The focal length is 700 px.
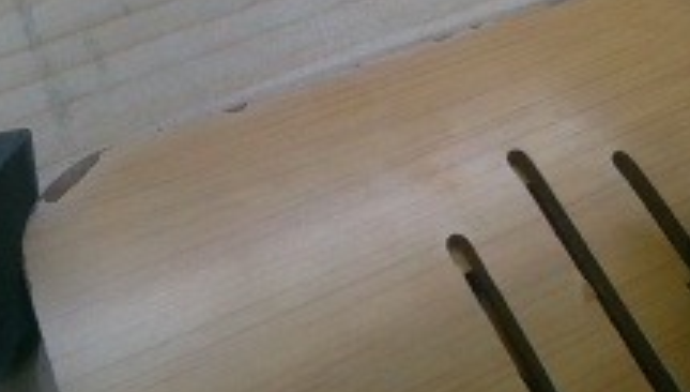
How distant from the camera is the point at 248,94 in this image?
0.376 feet

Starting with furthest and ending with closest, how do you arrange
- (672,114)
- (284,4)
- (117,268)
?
(284,4) → (672,114) → (117,268)

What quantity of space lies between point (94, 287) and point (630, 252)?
0.213 ft

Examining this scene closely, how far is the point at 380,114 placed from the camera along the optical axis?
3.59 inches

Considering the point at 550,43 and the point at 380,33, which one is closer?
the point at 550,43

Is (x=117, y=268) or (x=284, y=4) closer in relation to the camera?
(x=117, y=268)

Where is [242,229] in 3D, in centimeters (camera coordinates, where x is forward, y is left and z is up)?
(8.2, 1.2, -0.4)

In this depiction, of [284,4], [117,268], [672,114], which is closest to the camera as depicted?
[117,268]

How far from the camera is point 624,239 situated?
0.300ft

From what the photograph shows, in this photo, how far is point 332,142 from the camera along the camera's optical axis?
8.8 cm

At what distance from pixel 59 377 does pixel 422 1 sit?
8.9 centimetres

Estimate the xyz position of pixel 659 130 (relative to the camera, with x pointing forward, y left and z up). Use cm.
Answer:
(9.8, -4.3, 0.9)

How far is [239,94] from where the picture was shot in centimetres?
11.4

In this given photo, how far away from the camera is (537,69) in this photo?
0.098 metres

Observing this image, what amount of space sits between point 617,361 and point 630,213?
1.9 centimetres

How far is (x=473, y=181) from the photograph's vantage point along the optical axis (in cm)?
9.0

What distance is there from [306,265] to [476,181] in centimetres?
2.5

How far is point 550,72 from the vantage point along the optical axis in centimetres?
9.8

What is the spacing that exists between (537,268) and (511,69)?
28mm

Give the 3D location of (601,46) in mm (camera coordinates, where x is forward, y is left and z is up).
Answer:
(102, -37, 22)

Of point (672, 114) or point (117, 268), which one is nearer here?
point (117, 268)

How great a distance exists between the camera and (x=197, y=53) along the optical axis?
116 mm

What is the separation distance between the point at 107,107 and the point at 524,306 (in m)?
0.069
